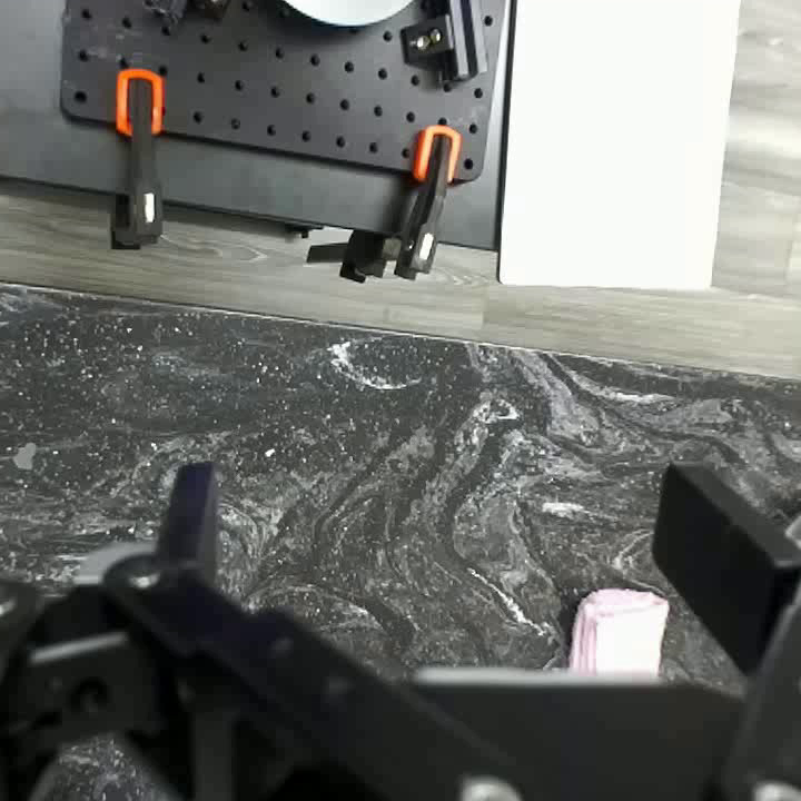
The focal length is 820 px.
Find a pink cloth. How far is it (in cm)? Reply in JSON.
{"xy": [619, 624], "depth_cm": 60.9}
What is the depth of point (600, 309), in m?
1.215
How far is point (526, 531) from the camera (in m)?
0.603
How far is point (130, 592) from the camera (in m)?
0.110
